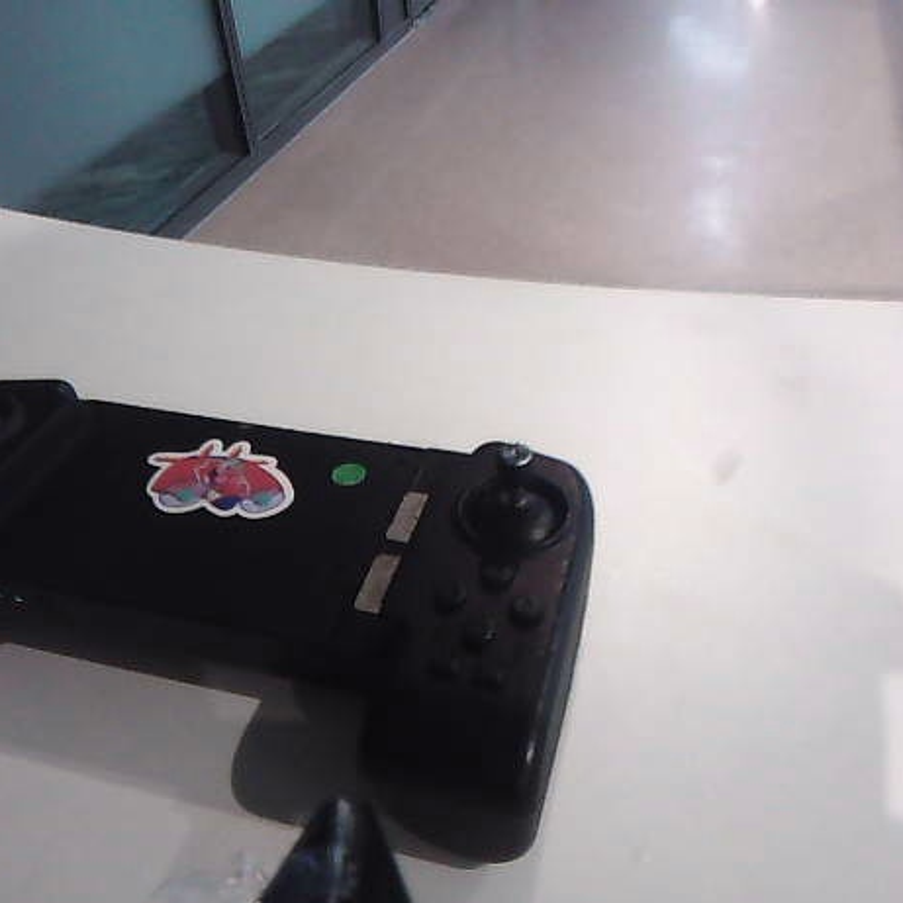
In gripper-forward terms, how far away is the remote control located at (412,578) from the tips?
about 10.8 centimeters
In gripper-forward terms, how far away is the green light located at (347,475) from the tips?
about 16.0 centimeters
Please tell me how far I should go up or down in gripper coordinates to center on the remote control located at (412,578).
5.4 centimeters down
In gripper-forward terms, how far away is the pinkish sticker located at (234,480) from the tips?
about 15.9 centimeters
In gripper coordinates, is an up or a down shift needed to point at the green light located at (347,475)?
down
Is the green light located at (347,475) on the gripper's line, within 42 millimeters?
no
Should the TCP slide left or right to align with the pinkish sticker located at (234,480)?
left
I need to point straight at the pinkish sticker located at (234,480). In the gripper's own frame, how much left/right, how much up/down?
5.3 centimeters left; 6.0 centimeters down
